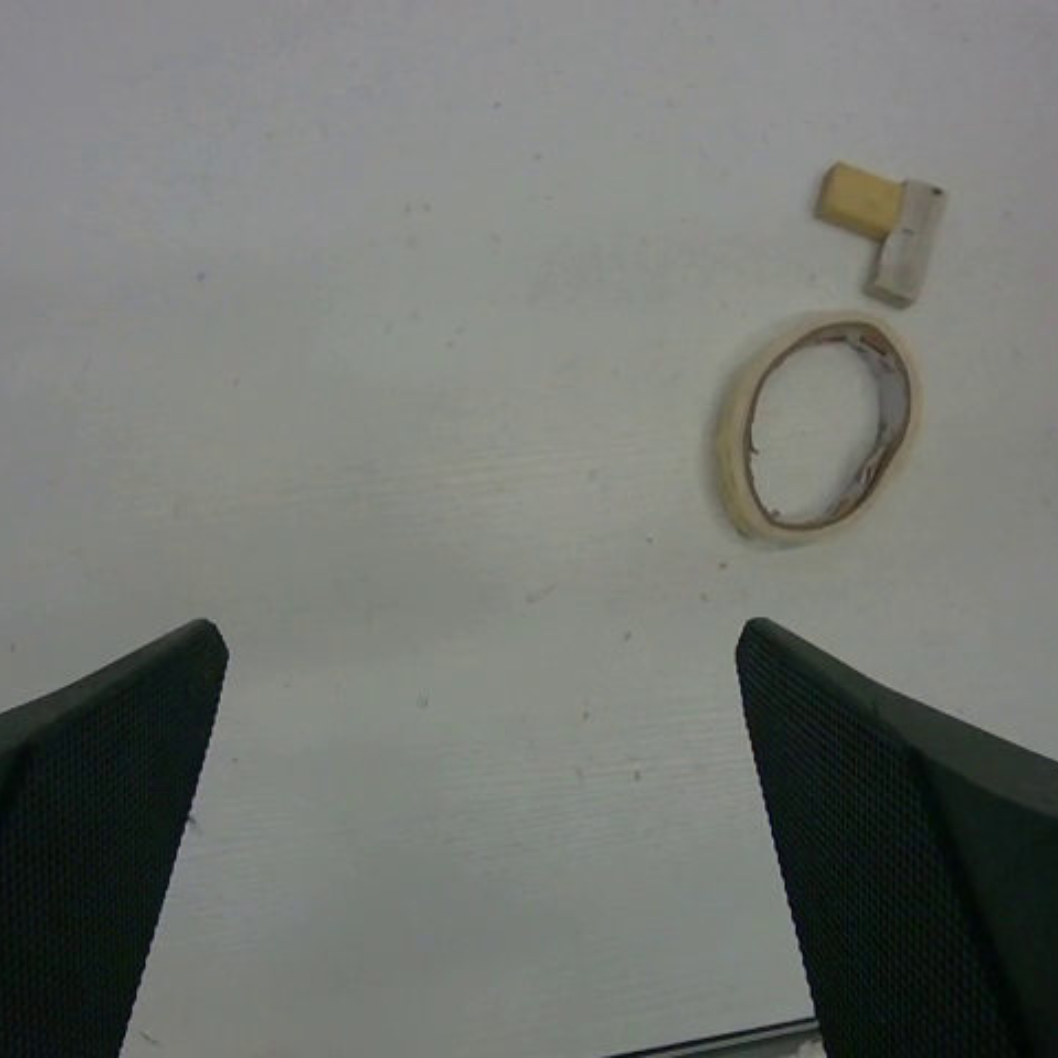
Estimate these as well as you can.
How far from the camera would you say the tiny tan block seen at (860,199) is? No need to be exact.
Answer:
37 cm.
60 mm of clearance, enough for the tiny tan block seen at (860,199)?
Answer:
Yep.
